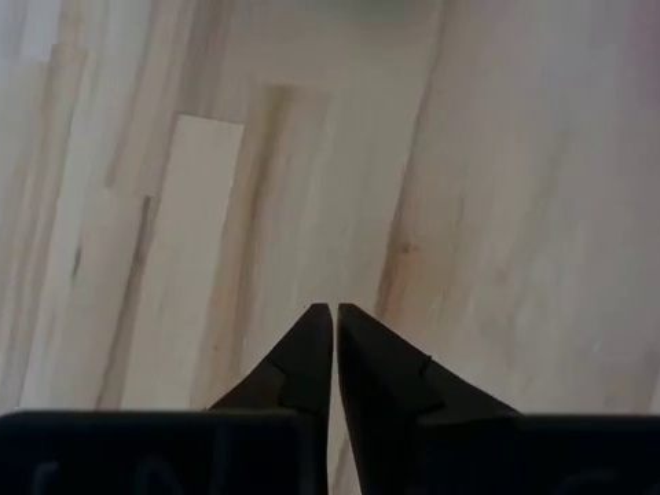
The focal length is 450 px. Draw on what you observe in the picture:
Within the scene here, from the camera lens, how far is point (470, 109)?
0.773ft

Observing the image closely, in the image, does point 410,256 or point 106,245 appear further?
point 106,245

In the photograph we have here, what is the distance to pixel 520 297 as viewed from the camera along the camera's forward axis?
0.234 meters

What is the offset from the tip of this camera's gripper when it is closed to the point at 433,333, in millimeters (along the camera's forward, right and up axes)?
(130, 52, -25)

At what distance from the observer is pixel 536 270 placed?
233 mm

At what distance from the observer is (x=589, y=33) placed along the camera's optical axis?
22.7 centimetres

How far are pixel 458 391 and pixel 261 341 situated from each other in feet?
0.645

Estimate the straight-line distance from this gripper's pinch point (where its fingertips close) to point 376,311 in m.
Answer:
0.136

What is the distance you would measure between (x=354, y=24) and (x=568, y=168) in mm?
135

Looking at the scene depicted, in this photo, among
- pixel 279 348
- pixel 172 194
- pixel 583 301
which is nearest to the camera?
pixel 279 348

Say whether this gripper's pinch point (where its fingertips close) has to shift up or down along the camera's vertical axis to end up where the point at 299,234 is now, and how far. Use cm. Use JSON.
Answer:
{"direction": "up", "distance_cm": 2.7}

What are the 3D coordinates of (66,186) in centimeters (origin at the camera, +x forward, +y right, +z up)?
(26.8, -16.6, 3.9)

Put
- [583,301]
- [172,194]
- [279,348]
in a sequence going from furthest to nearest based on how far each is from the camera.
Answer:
[172,194]
[583,301]
[279,348]

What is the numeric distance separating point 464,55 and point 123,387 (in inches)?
10.66

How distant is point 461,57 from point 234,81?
0.124 meters

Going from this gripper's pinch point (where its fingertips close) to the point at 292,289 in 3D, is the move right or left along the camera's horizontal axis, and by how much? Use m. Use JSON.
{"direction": "left", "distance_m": 0.024}

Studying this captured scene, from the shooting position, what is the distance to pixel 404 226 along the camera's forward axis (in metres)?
0.240

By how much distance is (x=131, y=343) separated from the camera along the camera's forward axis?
0.859ft

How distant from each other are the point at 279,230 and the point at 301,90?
0.079 metres

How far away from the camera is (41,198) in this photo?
0.888 ft

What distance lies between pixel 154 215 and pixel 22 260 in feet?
0.324

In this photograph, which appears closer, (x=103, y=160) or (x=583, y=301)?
(x=583, y=301)

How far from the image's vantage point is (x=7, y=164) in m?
0.274

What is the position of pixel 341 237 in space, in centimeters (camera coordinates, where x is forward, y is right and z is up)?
(24.4, 0.6, 0.6)

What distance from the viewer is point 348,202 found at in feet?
0.800

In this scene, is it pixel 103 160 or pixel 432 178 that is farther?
pixel 103 160

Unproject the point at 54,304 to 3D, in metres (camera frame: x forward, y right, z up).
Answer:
(0.269, -0.175, -0.036)
